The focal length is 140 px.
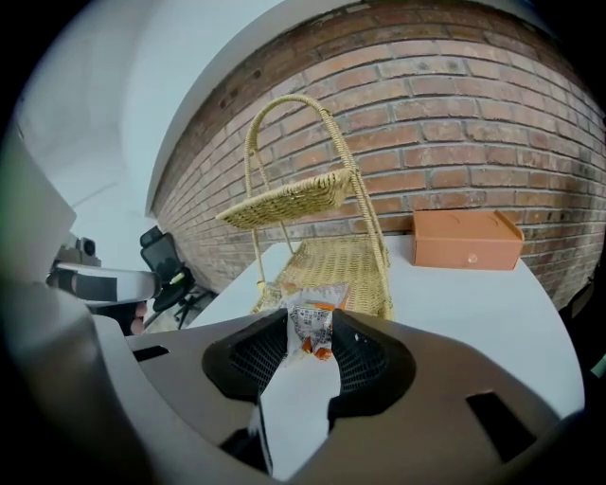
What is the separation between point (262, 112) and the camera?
0.516ft

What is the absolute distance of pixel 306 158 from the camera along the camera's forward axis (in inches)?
15.54

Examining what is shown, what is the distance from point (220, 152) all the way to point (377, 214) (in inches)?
26.48

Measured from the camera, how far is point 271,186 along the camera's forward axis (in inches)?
19.40

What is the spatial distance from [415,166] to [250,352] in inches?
17.72

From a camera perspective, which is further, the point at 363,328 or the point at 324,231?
the point at 324,231

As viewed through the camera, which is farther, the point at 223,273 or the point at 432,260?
the point at 223,273

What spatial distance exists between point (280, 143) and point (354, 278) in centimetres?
44.2

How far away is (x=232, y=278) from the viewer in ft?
3.542

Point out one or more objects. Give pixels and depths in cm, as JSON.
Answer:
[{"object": "basket", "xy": [332, 259], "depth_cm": 35.1}]

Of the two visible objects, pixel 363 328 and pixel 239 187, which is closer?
pixel 363 328

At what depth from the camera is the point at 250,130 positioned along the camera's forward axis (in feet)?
0.572

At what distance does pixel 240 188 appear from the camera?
558 mm

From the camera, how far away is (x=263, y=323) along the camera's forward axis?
0.081 metres

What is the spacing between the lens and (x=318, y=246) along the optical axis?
391mm

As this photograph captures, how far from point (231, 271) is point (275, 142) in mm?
955

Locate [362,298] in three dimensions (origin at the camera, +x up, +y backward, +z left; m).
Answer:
(-0.101, -0.228, -0.092)

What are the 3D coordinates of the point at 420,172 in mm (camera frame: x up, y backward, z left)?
(172, -289, -285)
